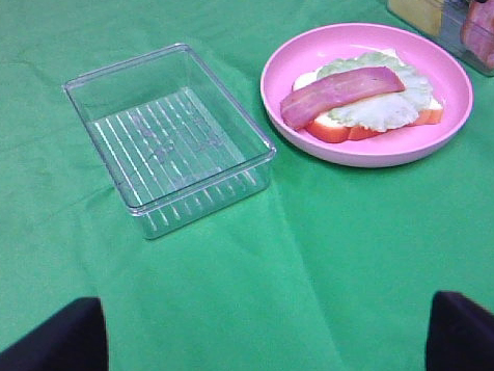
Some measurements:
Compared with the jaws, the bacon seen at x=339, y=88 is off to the right.
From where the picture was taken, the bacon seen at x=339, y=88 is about 20.0 in away.
